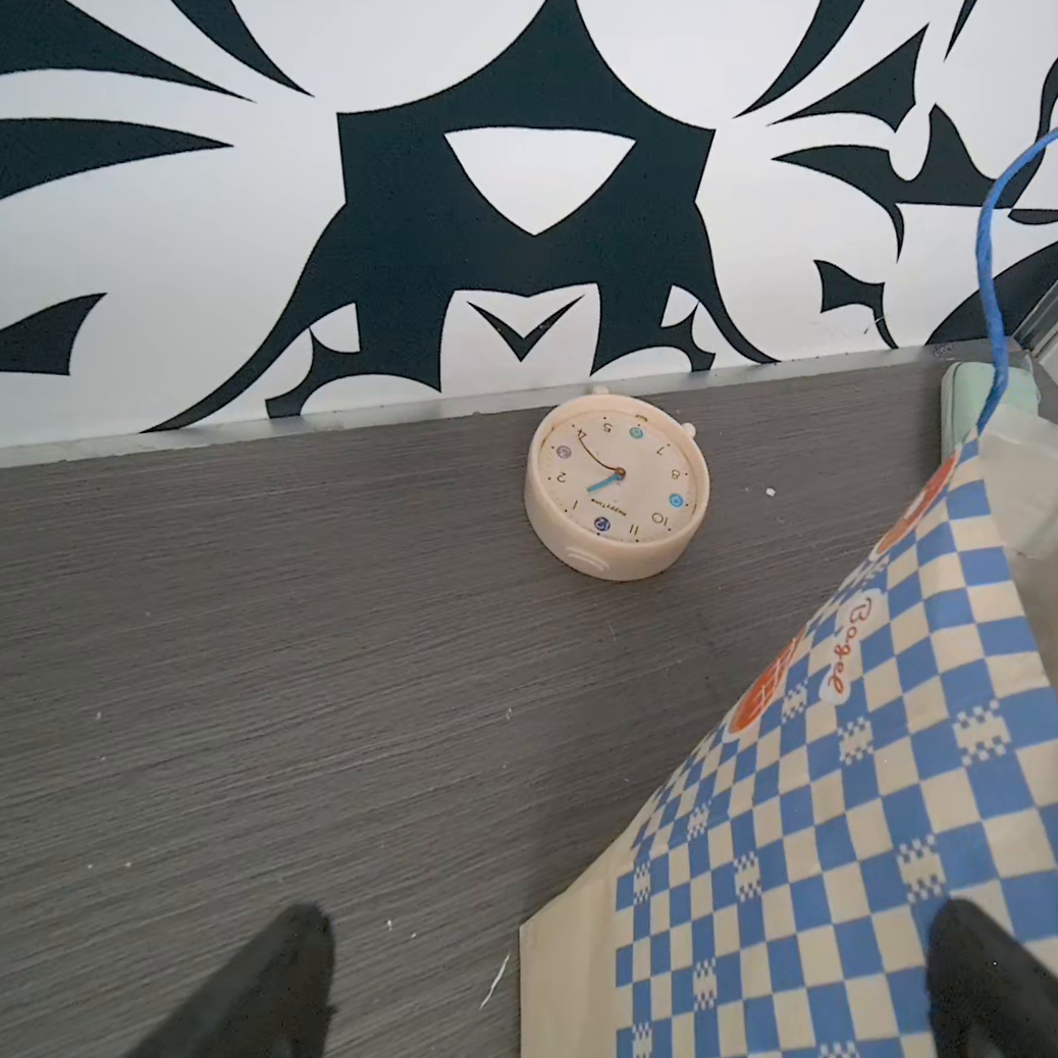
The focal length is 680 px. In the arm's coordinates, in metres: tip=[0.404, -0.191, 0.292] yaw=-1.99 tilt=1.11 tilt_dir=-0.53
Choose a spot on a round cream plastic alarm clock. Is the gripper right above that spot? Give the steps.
Round cream plastic alarm clock: at (615, 473)
Going straight down, the gripper lands at: (481, 1051)
Error right in the image ≈ 0.053 m
Error up in the image ≈ 0.301 m
Image right, in the arm's axes = (cos(yaw), sin(yaw)) = (cos(-1.99), sin(-1.99)) = (-0.407, -0.913)
Image up, in the arm's axes = (-sin(yaw), cos(yaw)) = (0.913, -0.407)
Move = error right · image right + error up · image up = 0.053 · (-0.407, -0.913) + 0.301 · (0.913, -0.407) = (0.253, -0.171) m
Target = tip + move = (0.404, -0.191) + (0.253, -0.171) = (0.657, -0.362) m
Length of the move = √(0.253² + (-0.171)²) = 0.305 m
Lined up (within 0.02 m)? 0.305 ≥ 0.02, so no
